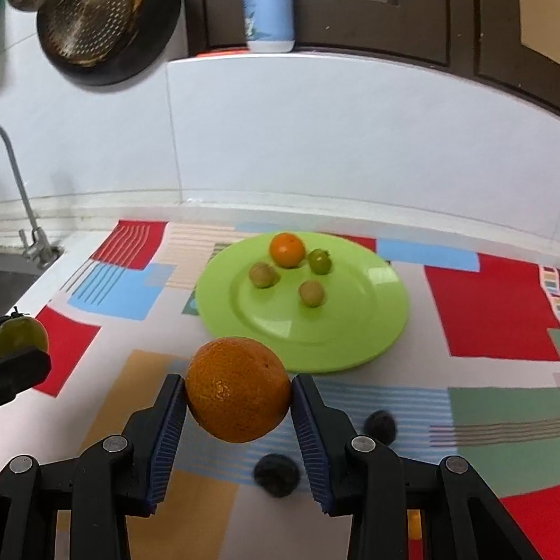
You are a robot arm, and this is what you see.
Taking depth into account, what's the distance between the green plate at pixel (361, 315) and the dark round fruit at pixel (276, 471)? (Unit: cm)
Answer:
Approx. 18.1 centimeters
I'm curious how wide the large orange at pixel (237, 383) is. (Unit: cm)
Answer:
Approx. 3.7 centimeters
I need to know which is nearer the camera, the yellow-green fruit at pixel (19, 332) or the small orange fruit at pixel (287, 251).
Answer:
The yellow-green fruit
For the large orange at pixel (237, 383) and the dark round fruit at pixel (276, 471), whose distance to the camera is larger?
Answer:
The dark round fruit
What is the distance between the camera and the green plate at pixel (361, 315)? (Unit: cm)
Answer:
Approx. 30.5 centimeters
